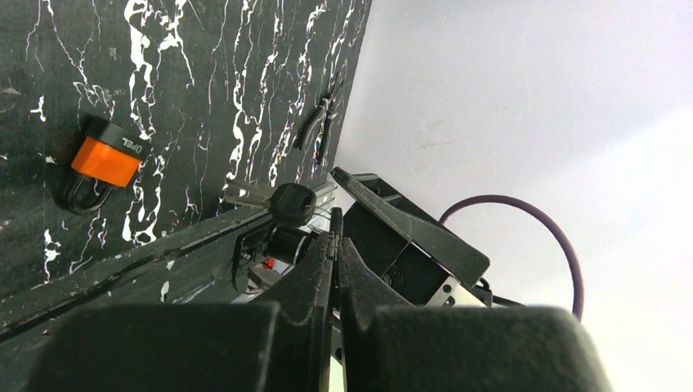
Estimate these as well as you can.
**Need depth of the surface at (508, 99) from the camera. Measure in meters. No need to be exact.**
0.68

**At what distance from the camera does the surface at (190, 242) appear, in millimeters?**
417

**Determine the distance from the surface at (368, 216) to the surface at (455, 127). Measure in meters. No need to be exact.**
0.54

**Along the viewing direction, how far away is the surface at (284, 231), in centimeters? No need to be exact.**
59

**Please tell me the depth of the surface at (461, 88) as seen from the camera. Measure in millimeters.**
705

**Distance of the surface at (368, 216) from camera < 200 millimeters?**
No.

